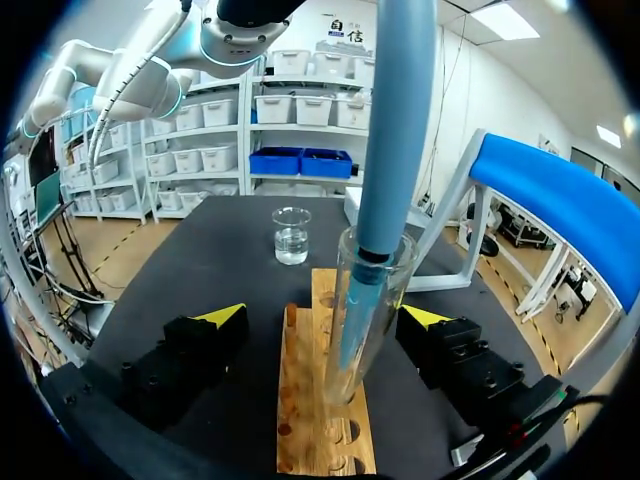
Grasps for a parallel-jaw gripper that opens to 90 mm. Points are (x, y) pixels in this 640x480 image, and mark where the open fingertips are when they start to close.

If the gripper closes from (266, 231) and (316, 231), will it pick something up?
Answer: Yes

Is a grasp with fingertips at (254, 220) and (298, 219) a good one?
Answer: No

